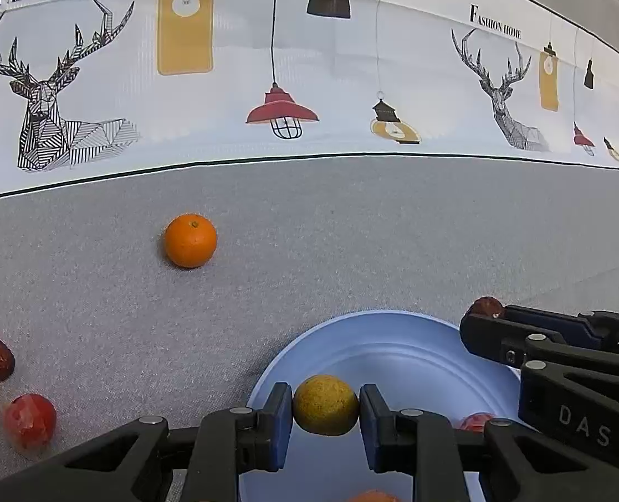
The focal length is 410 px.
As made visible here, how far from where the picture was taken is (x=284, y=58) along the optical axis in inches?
17.26

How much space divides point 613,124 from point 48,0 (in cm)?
108.4

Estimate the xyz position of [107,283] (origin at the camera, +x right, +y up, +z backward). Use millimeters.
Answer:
(-141, -20, -262)

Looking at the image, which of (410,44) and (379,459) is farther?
(410,44)

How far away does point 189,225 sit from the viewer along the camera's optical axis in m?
0.278

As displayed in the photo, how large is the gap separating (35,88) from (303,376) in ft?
1.281

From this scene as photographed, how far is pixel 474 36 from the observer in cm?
53.4

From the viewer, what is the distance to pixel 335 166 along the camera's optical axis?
1.327 feet

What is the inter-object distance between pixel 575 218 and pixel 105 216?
1.786 ft

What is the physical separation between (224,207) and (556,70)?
0.680m

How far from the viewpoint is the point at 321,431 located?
0.441 ft

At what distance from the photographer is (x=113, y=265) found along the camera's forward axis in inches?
10.74

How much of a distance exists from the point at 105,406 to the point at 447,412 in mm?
213

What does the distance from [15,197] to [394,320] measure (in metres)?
0.328

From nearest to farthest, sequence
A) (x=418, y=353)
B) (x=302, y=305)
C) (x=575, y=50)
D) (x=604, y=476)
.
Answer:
(x=604, y=476) < (x=418, y=353) < (x=302, y=305) < (x=575, y=50)

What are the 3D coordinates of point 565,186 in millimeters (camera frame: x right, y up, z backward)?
(380, 107, -528)

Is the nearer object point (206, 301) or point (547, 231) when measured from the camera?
point (206, 301)

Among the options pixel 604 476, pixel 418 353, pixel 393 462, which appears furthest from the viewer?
pixel 418 353

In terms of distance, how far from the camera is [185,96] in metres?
0.398

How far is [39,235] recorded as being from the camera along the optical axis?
273 mm

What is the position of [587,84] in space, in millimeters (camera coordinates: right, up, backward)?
(574, 371, -674)

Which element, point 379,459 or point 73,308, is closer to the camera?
point 379,459

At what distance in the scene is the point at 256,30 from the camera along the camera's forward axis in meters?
0.417
